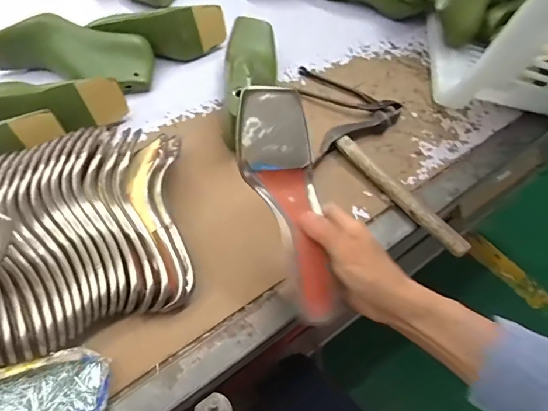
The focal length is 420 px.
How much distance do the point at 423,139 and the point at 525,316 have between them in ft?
3.012

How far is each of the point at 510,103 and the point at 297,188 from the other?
1.265ft

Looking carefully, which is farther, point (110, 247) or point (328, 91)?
point (328, 91)

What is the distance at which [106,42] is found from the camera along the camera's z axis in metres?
0.606

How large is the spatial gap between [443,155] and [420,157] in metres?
0.031

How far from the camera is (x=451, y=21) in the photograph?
731 millimetres

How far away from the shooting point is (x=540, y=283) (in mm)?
1287

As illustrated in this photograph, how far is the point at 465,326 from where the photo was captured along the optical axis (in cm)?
37.0

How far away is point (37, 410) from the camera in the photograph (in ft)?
1.174

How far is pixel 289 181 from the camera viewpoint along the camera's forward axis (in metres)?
0.435

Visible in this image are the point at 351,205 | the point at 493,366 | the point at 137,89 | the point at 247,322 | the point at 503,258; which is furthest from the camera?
the point at 503,258

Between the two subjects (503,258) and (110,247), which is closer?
(110,247)

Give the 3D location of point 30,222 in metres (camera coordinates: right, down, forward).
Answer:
(-0.255, 0.018, 0.418)

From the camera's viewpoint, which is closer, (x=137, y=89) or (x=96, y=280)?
(x=96, y=280)

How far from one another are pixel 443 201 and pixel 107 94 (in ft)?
1.498

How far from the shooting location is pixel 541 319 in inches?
49.85

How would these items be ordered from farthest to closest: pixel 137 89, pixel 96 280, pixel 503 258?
1. pixel 503 258
2. pixel 137 89
3. pixel 96 280

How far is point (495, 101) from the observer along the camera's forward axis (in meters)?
0.639

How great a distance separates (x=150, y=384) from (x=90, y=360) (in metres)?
0.061

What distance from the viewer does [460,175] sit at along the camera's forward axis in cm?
59.7

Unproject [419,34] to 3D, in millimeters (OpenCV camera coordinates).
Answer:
(252, -300, 786)

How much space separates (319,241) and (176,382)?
19.2 centimetres

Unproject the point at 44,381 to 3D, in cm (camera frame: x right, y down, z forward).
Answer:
(-21.7, 16.7, 37.5)
